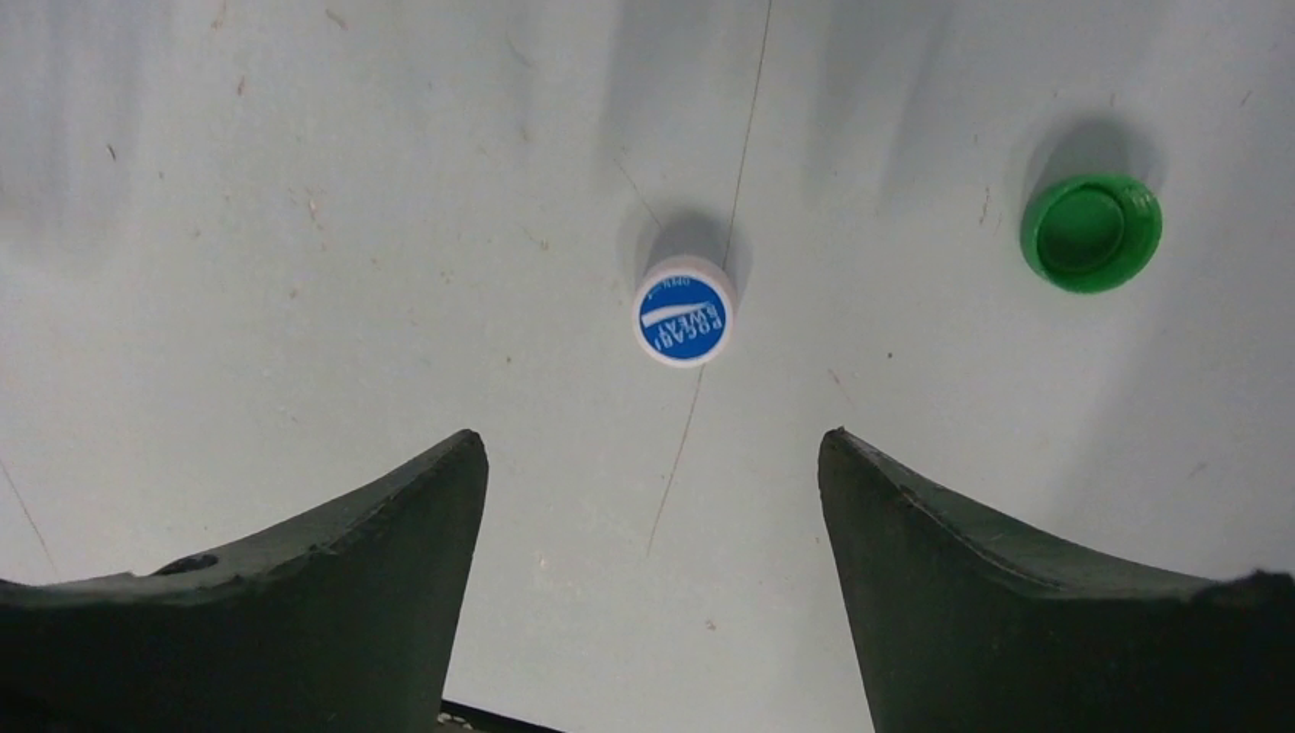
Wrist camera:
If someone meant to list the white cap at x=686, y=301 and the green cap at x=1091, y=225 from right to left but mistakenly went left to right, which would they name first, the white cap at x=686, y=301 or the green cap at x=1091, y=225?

the white cap

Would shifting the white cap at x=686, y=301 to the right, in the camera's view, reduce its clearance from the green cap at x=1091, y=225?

yes

